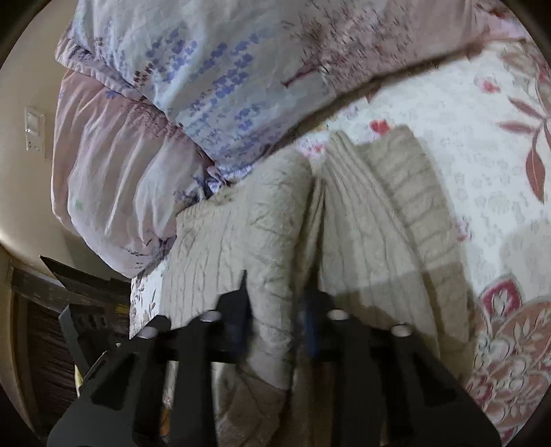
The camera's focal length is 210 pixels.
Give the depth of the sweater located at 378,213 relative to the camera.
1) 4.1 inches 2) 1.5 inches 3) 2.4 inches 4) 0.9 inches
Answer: 1
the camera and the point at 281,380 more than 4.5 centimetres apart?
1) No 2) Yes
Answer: 2
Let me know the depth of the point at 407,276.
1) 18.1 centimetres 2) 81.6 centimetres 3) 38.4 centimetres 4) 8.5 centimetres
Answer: 4
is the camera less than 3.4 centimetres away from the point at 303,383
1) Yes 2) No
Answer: 2
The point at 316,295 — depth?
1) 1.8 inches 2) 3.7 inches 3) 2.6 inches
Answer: 2
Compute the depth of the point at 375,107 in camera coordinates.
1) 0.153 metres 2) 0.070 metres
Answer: 1
